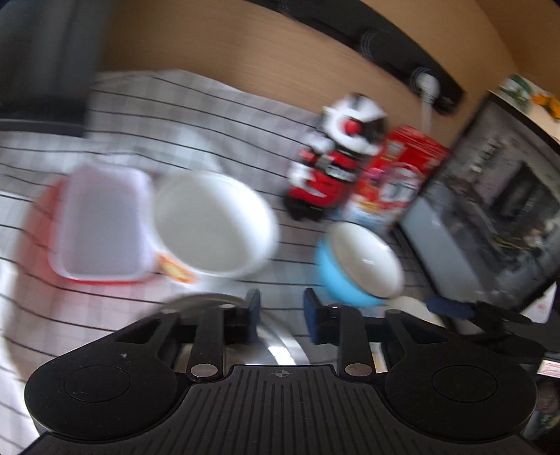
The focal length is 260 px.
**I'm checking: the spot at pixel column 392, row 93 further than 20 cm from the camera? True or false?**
True.

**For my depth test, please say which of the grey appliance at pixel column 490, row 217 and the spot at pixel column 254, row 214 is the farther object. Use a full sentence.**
Ranking the grey appliance at pixel column 490, row 217 and the spot at pixel column 254, row 214 by depth, the farther comes out as the grey appliance at pixel column 490, row 217.

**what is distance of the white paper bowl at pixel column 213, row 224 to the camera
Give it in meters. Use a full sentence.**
Measured from the camera, the white paper bowl at pixel column 213, row 224 is 0.348 m away.

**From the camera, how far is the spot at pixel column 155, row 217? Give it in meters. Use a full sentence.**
In camera coordinates, the spot at pixel column 155, row 217 has a depth of 0.252 m.

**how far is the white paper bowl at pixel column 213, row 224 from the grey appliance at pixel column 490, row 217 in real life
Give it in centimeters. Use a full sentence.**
The real-world distance between the grey appliance at pixel column 490, row 217 and the white paper bowl at pixel column 213, row 224 is approximately 50.4 cm.

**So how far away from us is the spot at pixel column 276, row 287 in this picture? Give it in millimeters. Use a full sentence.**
From the viewpoint of this photo, the spot at pixel column 276, row 287 is 348 mm away.

